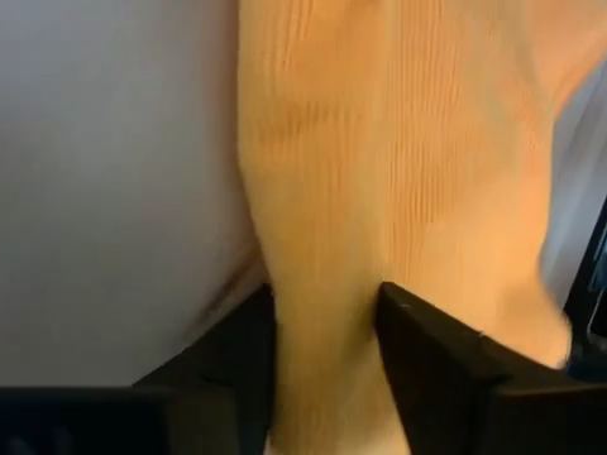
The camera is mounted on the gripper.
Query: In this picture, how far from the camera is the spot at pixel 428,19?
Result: 12.7 centimeters
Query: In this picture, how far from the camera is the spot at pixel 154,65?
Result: 7.1 centimeters
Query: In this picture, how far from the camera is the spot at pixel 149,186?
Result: 7.3 centimeters
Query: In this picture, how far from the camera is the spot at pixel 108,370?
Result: 7.4 centimeters
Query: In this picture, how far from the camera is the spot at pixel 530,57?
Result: 17.9 centimeters
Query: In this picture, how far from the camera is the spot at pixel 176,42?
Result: 7.3 centimeters
